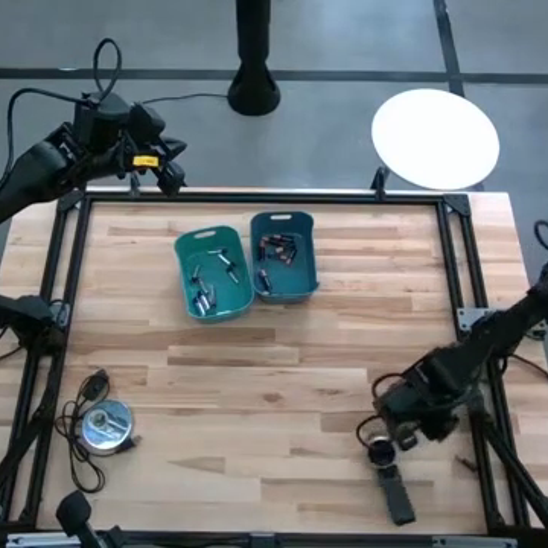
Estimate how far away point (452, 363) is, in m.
0.732
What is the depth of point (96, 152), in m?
0.729
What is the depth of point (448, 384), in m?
0.733
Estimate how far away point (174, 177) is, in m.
0.772
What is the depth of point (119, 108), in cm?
69.3
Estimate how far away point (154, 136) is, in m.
0.765
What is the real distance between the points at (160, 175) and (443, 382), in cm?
54.9
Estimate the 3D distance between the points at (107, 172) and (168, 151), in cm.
11.1
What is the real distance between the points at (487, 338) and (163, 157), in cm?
57.8
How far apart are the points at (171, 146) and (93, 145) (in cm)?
16.7
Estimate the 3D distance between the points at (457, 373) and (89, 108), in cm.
65.6
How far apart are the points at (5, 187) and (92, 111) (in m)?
0.161
